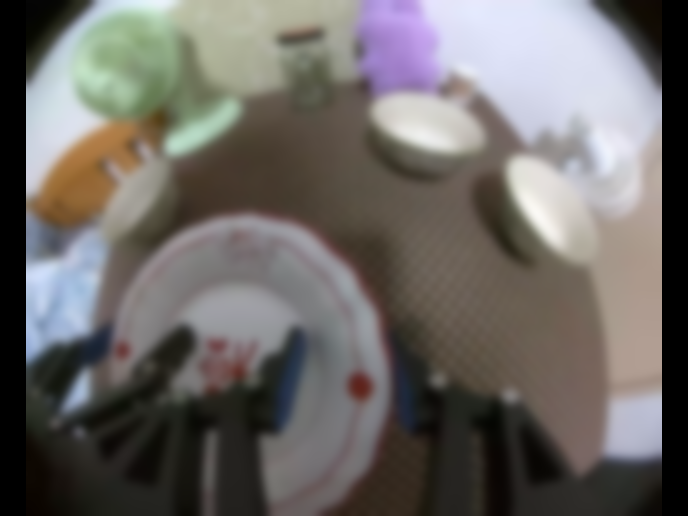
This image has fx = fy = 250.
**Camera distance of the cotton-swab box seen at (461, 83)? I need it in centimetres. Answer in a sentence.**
From the viewpoint of this photo, the cotton-swab box seen at (461, 83) is 29.1 cm away.

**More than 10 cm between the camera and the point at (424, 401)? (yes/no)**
no

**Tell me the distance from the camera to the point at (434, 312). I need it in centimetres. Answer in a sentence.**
The point at (434, 312) is at a depth of 19.8 cm.

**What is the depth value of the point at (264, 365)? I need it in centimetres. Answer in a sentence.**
Relative to the camera, the point at (264, 365) sits at a depth of 8.6 cm.

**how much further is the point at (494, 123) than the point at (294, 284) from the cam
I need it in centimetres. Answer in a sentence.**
Subtracting the depth of the point at (294, 284) from that of the point at (494, 123) gives 18.9 cm.

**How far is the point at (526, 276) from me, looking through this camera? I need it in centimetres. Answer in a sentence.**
From the lens, the point at (526, 276) is about 20.3 cm away.

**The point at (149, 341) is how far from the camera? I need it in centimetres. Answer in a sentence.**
The distance from the camera to the point at (149, 341) is 11.9 cm.

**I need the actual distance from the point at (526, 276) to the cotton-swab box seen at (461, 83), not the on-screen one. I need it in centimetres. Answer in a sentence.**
The point at (526, 276) and the cotton-swab box seen at (461, 83) are 34.1 cm apart.

